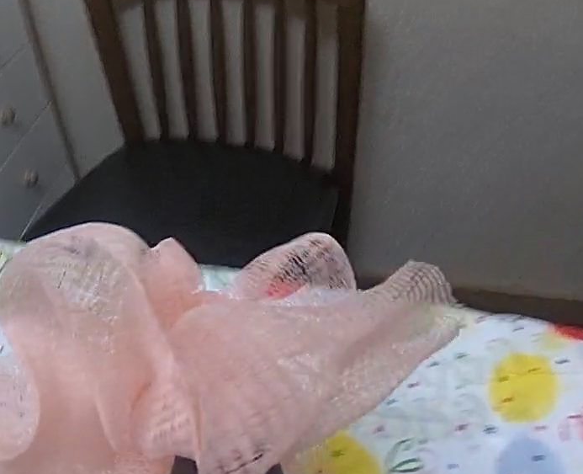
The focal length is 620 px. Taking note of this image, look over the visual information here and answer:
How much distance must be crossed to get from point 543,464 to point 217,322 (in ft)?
0.749

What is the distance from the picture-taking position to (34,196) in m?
1.036

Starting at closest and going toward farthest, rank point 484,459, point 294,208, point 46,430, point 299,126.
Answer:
point 46,430
point 484,459
point 294,208
point 299,126

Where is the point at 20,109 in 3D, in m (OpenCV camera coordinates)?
(-0.446, -0.223, 0.969)

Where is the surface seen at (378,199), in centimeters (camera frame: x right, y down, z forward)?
(15.8, -6.9, 114.0)

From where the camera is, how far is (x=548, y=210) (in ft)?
3.576

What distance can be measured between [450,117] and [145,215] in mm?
515

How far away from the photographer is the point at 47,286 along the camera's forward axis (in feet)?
0.435

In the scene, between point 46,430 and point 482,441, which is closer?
point 46,430

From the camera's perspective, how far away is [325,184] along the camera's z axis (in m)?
0.966

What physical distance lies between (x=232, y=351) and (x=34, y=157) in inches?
39.52

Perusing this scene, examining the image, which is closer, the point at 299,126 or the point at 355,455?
the point at 355,455

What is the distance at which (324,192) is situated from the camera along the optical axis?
37.54 inches

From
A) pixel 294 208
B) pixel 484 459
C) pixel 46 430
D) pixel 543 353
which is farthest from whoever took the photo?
pixel 294 208

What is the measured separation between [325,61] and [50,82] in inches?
20.02

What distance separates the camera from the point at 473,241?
3.822ft

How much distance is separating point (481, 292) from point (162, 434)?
1188 mm

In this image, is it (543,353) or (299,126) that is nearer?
(543,353)

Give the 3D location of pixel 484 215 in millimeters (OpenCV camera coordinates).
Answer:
(356, -44, 1124)

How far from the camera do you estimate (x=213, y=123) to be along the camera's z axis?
3.451ft

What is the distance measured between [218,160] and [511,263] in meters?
0.604

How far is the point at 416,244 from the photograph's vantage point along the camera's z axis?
1.194m

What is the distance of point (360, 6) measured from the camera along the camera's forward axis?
0.784m
